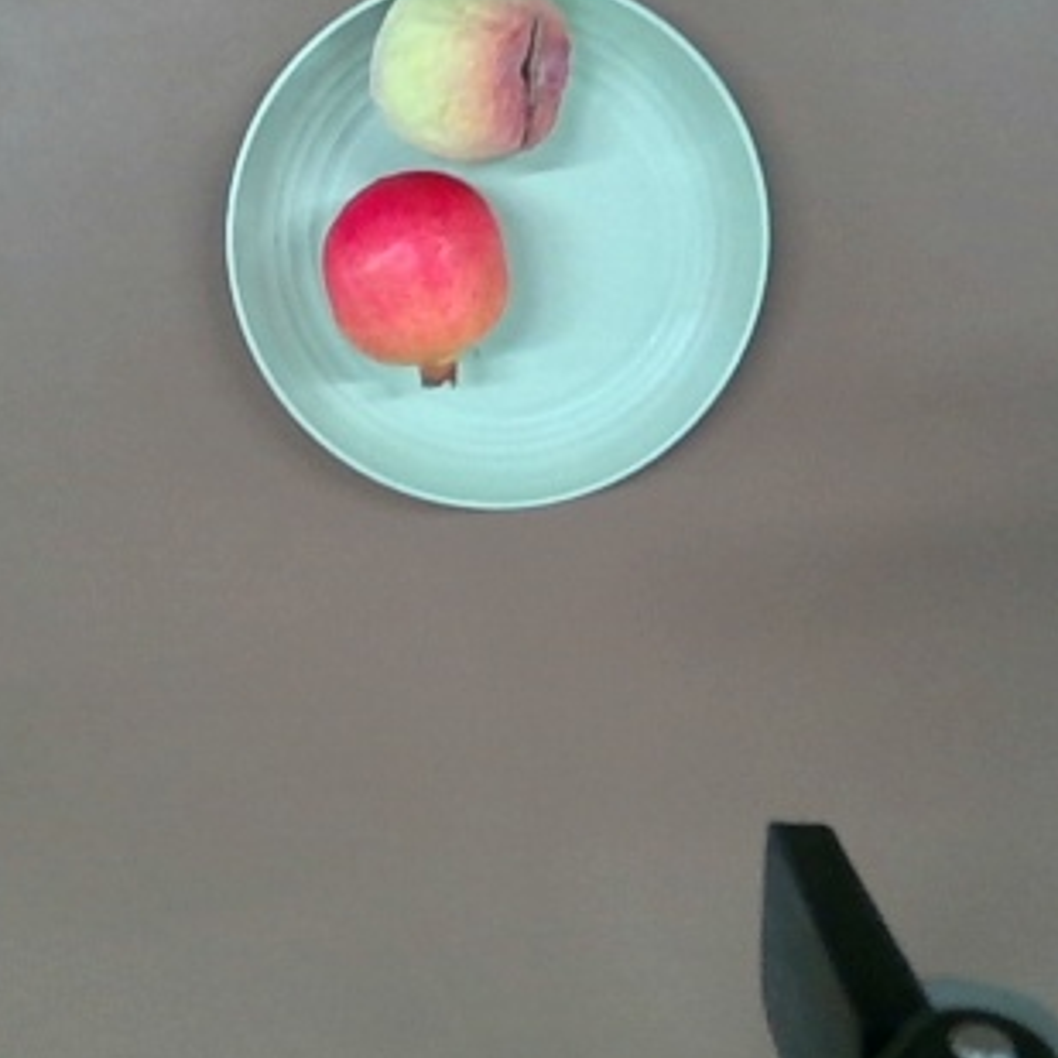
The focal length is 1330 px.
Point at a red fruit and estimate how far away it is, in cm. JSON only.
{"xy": [416, 272], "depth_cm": 49.7}
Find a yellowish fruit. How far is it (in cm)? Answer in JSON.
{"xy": [474, 66], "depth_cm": 48.9}
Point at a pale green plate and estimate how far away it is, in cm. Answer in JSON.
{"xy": [655, 227], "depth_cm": 56.9}
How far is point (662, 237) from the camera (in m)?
0.569
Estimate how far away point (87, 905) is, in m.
0.623
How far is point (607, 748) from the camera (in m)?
0.603
